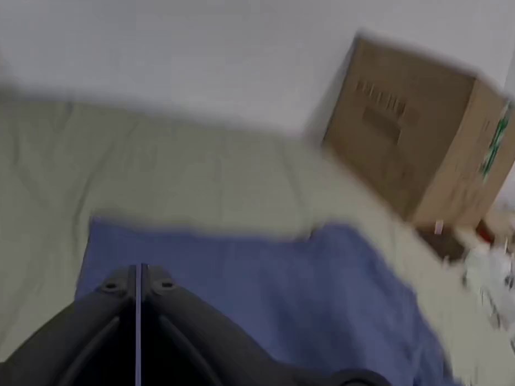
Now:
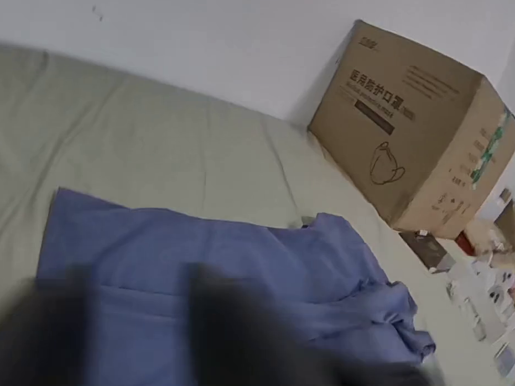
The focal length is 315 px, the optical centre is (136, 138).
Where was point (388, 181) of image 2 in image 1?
[399, 180]
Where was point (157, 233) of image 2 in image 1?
[179, 248]
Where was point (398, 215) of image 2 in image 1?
[412, 211]
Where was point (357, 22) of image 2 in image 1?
[357, 36]
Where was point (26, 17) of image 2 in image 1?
[49, 64]
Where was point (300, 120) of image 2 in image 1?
[315, 131]
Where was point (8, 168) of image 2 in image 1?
[50, 203]
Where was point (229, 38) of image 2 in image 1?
[237, 64]
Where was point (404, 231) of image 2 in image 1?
[420, 225]
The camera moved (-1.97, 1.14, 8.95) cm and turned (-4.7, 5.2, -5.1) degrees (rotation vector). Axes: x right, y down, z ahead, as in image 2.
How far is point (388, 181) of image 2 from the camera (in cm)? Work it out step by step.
Same point in image 1: (399, 180)
Lens distortion: too large to triangulate
Depth ~ 73.3 cm
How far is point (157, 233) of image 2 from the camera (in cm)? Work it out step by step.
Same point in image 1: (179, 248)
Lens distortion: too large to triangulate
Depth ~ 44.0 cm
